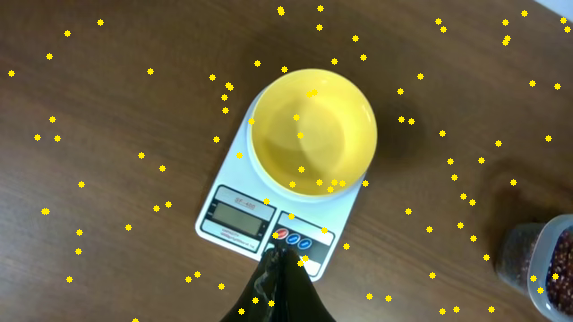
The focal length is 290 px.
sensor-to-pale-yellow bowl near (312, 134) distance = 312 millimetres
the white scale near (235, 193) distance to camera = 316 millimetres
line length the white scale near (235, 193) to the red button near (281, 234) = 69 millimetres
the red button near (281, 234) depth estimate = 323 millimetres
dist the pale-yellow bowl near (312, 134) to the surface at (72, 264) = 293 millimetres
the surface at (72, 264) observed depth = 308 millimetres
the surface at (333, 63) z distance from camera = 366 millimetres
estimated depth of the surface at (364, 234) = 355 millimetres
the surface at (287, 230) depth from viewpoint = 323 millimetres
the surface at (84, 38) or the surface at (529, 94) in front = the surface at (84, 38)
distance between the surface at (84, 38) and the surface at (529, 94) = 579 millimetres
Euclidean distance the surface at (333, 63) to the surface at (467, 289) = 336 millimetres
